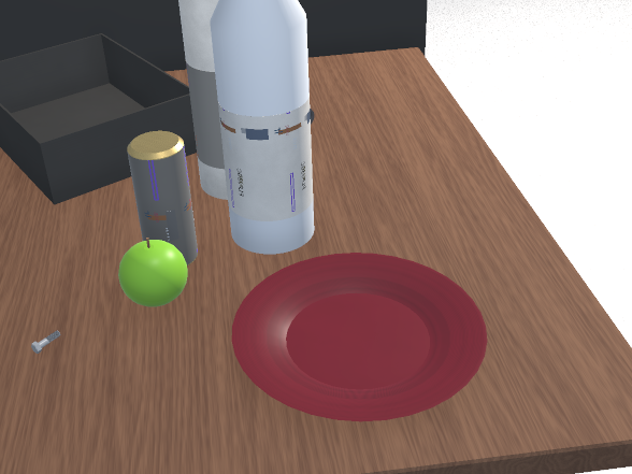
Tell me whether the bin at pixel x=75, y=102 is closer to the camera than the bottle at pixel x=263, y=101.
A. Yes B. No
B.
Give the 3D distance separating the can at pixel x=163, y=190 and the point at x=393, y=315.
A. 24.0 centimeters B. 15.4 centimeters
A.
Relative to the camera, is the point at x=399, y=395 nearer than the can at pixel x=163, y=190?
A. Yes B. No
A.
How far away does the plate at pixel x=359, y=336 sit from the point where this was shot?
A. 102.5 centimeters B. 72.2 centimeters C. 50.8 centimeters
B.
